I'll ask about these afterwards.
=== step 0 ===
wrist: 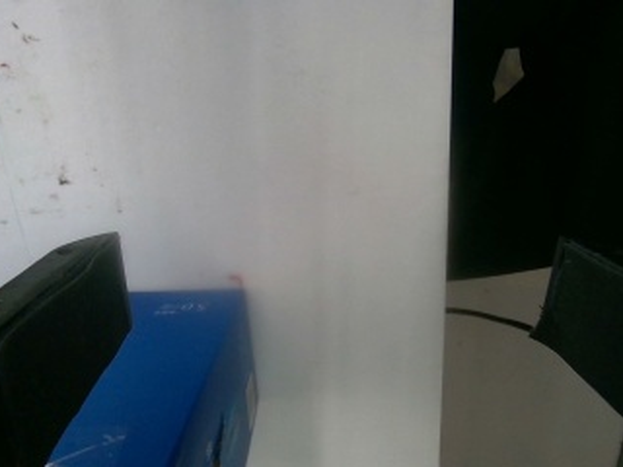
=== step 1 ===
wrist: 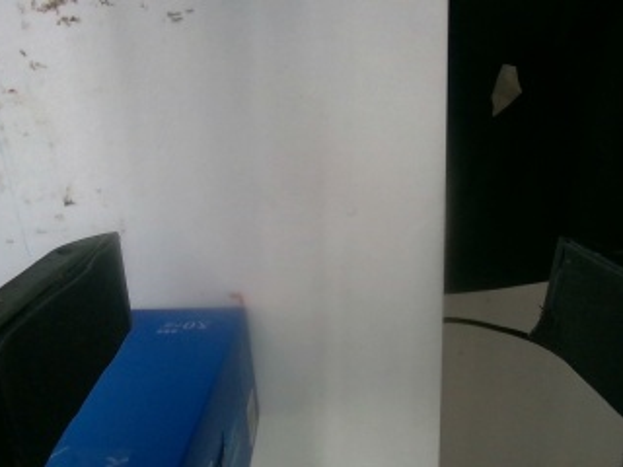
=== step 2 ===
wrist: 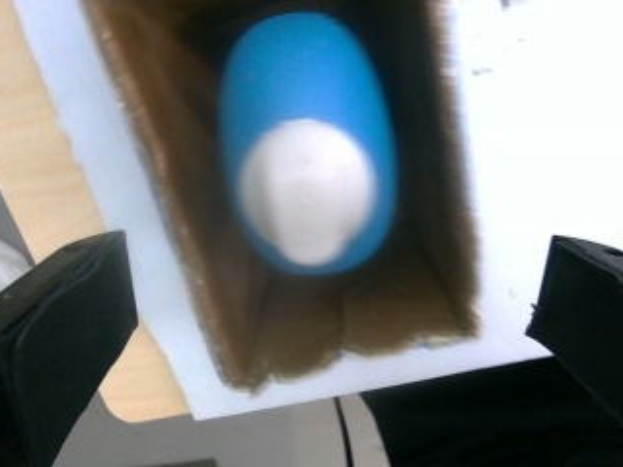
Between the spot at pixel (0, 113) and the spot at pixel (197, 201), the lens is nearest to the spot at pixel (197, 201).
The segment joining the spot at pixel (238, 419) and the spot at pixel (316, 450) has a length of 9.2 inches.
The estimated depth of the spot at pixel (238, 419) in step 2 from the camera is 45.8 inches.
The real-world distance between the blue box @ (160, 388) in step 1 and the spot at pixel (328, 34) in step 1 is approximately 8.8 inches.
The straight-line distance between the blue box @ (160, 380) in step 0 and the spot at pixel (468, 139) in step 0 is 16.9 inches.
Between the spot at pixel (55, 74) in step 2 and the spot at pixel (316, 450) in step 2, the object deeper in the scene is the spot at pixel (316, 450) in step 2.
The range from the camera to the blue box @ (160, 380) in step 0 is 7.9 inches.
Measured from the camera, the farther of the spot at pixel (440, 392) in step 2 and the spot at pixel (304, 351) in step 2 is the spot at pixel (440, 392) in step 2.
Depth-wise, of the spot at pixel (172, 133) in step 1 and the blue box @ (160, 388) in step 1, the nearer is the blue box @ (160, 388) in step 1.
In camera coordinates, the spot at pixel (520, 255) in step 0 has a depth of 20.3 inches.
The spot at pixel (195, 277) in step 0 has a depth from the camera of 11.7 inches.
